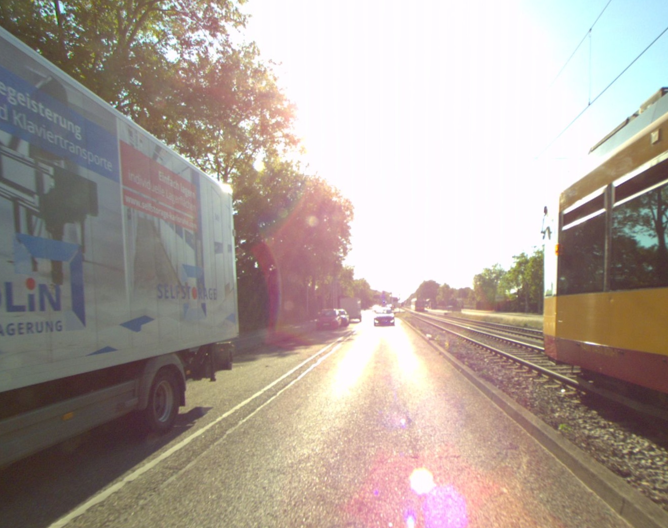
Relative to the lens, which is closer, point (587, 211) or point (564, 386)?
point (587, 211)

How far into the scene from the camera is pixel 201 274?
722cm

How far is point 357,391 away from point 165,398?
13.3 feet

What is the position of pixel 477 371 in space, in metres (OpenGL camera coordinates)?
(3.40, -2.51, -10.10)

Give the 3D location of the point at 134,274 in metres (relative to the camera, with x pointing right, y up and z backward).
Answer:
(-2.20, -0.15, -5.46)

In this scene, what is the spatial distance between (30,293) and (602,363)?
592cm

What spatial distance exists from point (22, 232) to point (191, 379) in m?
4.39

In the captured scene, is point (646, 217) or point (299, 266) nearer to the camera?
point (646, 217)

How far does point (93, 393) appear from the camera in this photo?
5374 mm

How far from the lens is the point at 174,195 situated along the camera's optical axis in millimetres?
6637

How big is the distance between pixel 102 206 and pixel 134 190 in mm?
674

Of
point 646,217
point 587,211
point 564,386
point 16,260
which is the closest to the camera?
point 16,260

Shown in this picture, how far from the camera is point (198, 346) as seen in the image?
6927 millimetres

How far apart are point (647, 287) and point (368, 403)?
4608 millimetres

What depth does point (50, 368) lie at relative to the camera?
13.2ft

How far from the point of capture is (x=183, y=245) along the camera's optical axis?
6785mm

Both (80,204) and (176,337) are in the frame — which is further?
(176,337)

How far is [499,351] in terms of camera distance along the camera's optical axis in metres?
14.9

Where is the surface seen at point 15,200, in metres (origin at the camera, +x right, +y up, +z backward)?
(-2.41, 0.45, -3.89)

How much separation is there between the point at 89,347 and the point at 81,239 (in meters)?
1.02

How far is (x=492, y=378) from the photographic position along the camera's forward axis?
897 centimetres

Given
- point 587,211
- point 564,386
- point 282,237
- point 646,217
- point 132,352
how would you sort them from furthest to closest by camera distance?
1. point 282,237
2. point 564,386
3. point 646,217
4. point 587,211
5. point 132,352

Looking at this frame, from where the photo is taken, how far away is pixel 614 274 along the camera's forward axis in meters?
4.99
